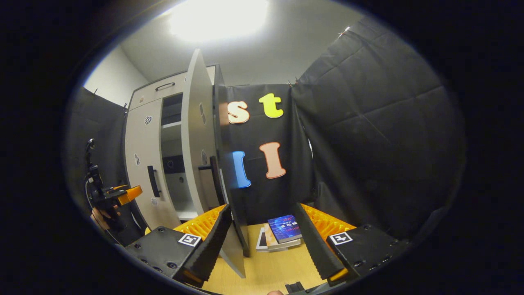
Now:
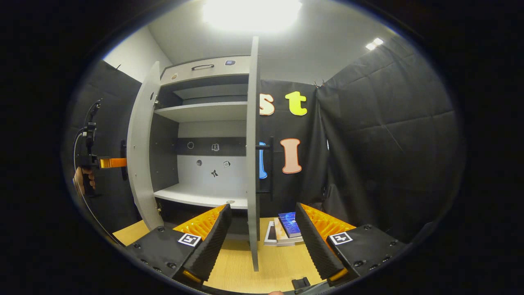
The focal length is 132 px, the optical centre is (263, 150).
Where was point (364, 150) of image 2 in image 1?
[346, 144]
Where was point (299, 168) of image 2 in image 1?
[283, 171]
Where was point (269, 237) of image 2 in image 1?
[261, 243]
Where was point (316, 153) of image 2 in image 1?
[299, 153]
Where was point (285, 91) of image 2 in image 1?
[259, 95]
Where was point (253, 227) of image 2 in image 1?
hidden
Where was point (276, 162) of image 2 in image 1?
[258, 169]
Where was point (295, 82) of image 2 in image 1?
[268, 84]
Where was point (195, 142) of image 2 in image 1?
[173, 160]
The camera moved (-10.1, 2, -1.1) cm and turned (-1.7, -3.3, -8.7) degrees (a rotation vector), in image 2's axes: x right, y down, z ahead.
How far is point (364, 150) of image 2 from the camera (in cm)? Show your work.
Same point in image 1: (346, 144)
Lens distortion: too large to triangulate
Depth ≈ 64.0 cm
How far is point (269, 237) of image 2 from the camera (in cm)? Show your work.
Same point in image 1: (261, 243)
Lens distortion: too large to triangulate
Depth ≈ 58.5 cm
